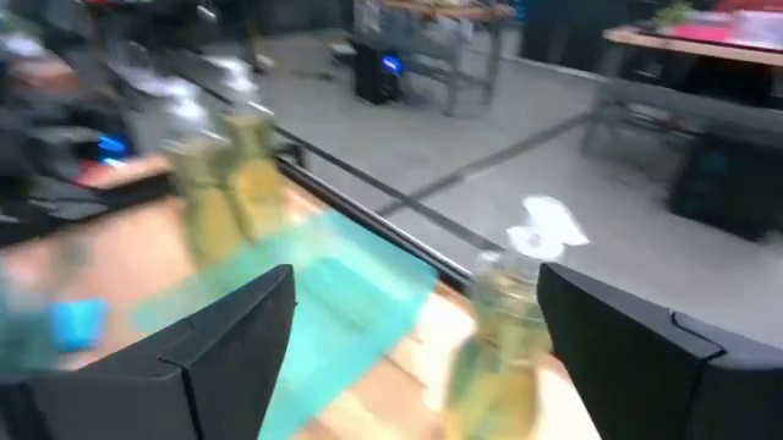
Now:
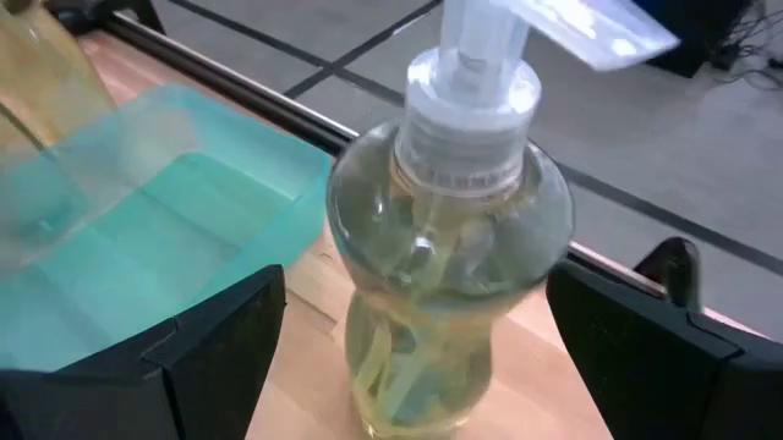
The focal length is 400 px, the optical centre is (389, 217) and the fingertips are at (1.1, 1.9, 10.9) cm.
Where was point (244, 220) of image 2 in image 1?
[362, 308]
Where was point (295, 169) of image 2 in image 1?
[400, 274]
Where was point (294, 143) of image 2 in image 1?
[404, 256]
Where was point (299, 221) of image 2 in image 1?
[401, 314]
